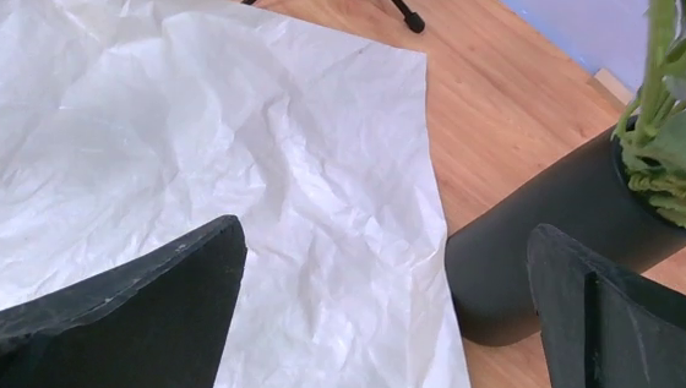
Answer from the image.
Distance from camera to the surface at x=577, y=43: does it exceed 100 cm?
no
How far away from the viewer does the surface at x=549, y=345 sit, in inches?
4.8
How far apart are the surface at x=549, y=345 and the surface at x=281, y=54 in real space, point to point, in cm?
38.3
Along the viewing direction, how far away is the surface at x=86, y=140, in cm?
39.7
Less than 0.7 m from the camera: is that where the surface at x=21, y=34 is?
yes
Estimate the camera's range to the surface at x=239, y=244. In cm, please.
15.2
